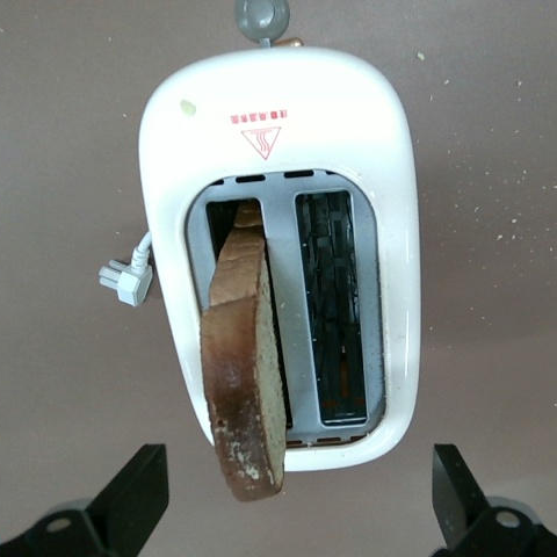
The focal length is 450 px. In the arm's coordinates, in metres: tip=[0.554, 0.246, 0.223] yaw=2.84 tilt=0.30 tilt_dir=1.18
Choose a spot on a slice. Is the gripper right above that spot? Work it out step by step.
Slice: at (239, 341)
Going straight down, the gripper lands at: (313, 349)
Offset right in the picture ≈ -0.021 m
Offset up in the picture ≈ 0.041 m
Picture right, in the arm's axes = (cos(yaw), sin(yaw)) = (cos(2.84), sin(2.84)) = (-0.955, 0.297)
Picture up, in the arm's axes = (-sin(yaw), cos(yaw)) = (-0.297, -0.955)
Move = offset right × picture right + offset up × picture up = -0.021 × (-0.955, 0.297) + 0.041 × (-0.297, -0.955) = (0.008, -0.045) m
Target = tip + move = (0.554, 0.246) + (0.008, -0.045) = (0.562, 0.201) m
Distance to move = √(0.008² + (-0.045)²) = 0.046 m
Lined up (within 0.02 m)? 0.046 ≥ 0.02, so no
